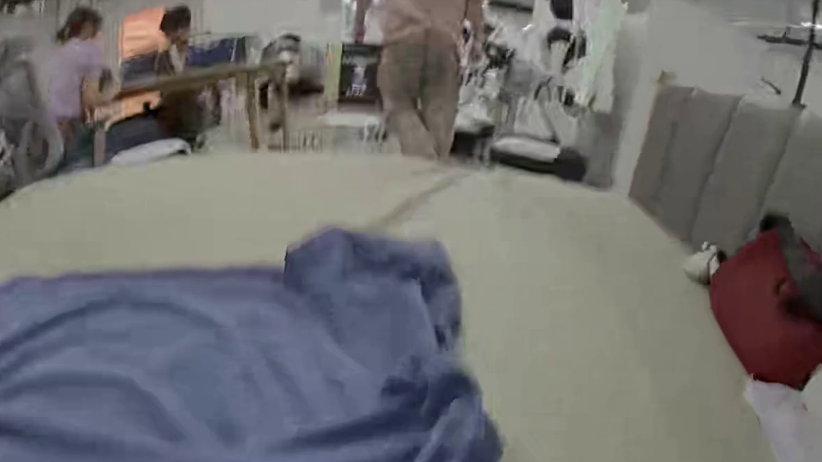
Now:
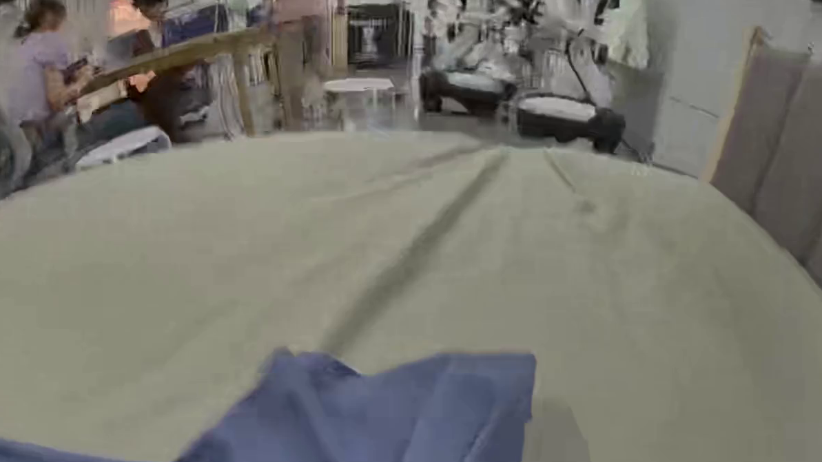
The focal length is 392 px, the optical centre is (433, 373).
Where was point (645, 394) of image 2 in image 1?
[524, 270]
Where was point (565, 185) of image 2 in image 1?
[502, 190]
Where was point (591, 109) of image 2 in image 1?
[556, 149]
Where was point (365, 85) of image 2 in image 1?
[354, 120]
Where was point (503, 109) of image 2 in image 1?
[479, 148]
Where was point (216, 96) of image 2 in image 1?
[224, 119]
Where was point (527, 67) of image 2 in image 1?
[505, 109]
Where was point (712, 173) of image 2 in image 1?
[628, 189]
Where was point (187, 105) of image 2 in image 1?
[201, 123]
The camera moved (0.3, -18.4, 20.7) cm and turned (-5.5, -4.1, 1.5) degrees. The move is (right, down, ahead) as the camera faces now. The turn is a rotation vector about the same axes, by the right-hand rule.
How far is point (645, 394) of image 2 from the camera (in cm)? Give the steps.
In image 1: (524, 270)
Lens distortion: too large to triangulate
Depth ≈ 22.8 cm
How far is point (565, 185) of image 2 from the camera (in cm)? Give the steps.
In image 1: (502, 190)
Lens distortion: too large to triangulate
Depth ≈ 46.7 cm
